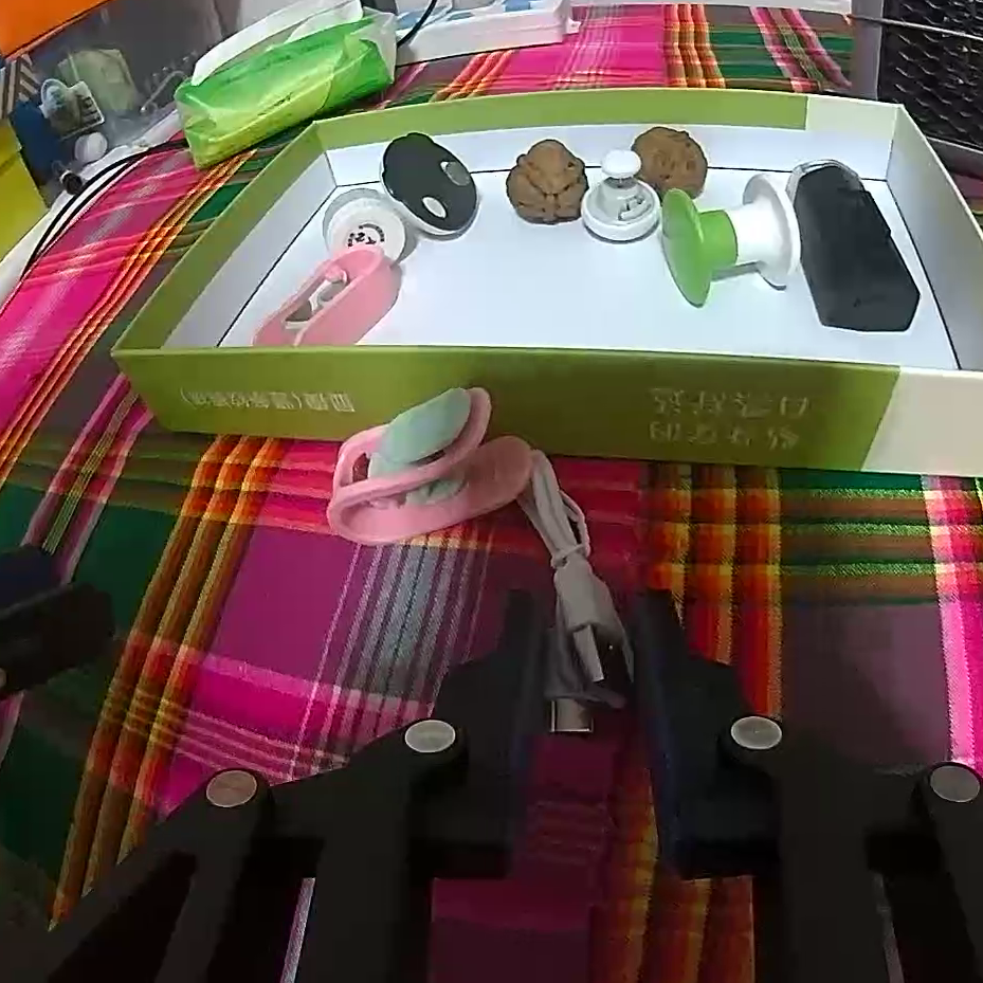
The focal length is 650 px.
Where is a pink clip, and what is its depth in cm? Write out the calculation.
Pixel: (366, 507)
Endpoints: (327, 511), (513, 437)
Size in the image = sqrt((513 - 327)^2 + (511 - 437)^2) = 200 px
True size: about 4.4 cm
Distance = focal length * true size / size in the image = 650 * 4.4 / 200 = 14.3 cm
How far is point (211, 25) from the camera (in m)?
0.466
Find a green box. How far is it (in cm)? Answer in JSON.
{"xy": [854, 412], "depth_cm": 12.8}
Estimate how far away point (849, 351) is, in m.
0.168
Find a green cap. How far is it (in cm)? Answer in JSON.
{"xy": [702, 244], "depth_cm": 16.6}
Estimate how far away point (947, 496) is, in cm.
13.8
